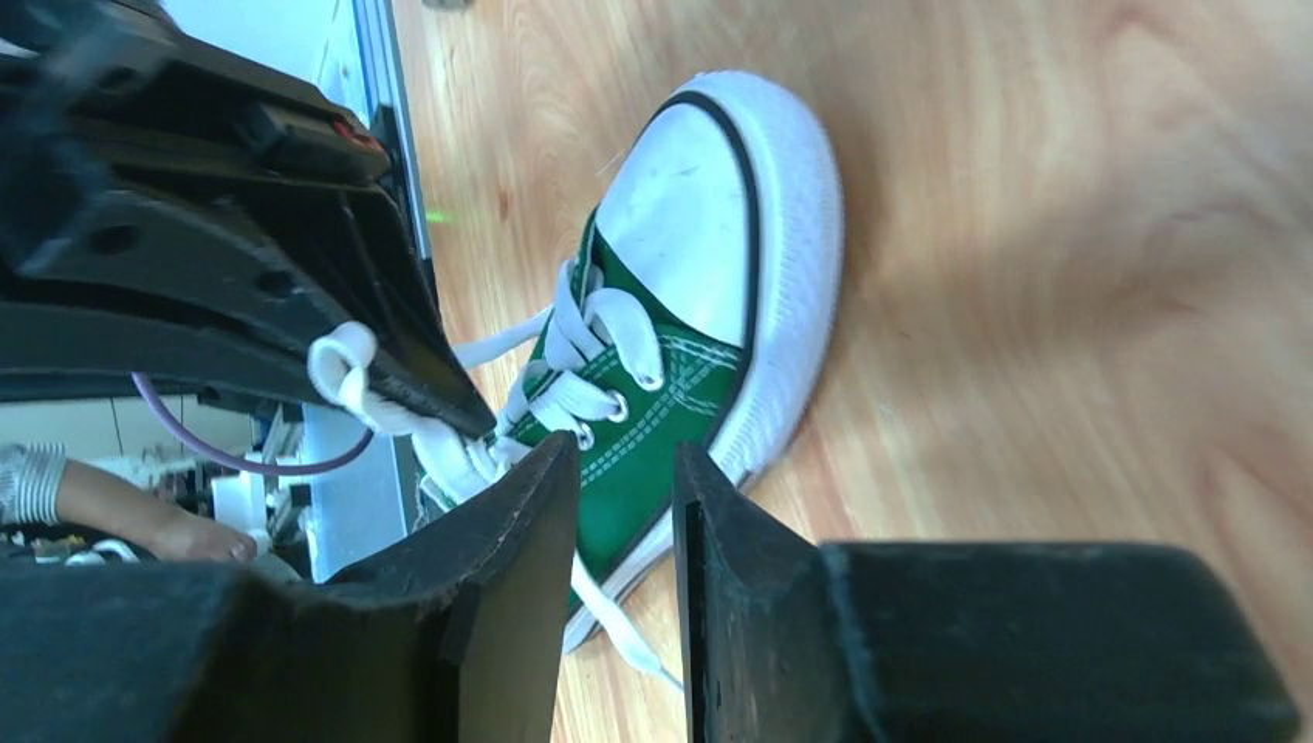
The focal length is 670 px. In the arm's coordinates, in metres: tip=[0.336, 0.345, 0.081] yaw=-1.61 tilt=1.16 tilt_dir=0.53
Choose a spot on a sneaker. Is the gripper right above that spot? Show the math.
Sneaker: pixel (682, 332)
Where the gripper would land: (779, 433)
Gap right in the picture ~ -0.012 m
Gap up in the picture ~ 0.028 m
Picture right, in the arm's axes = (cos(yaw), sin(yaw)) = (cos(-1.61), sin(-1.61)) = (-0.039, -0.999)
Picture up, in the arm's axes = (-sin(yaw), cos(yaw)) = (0.999, -0.039)
Move = gap right * picture right + gap up * picture up = -0.012 * (-0.039, -0.999) + 0.028 * (0.999, -0.039) = (0.028, 0.011) m
New position = tip + move = (0.336, 0.345) + (0.028, 0.011) = (0.364, 0.356) m
Distance to move = sqrt(0.028**2 + 0.011**2) = 0.030 m
Lined up (within 0.02 m)? 0.030 >= 0.02, so no
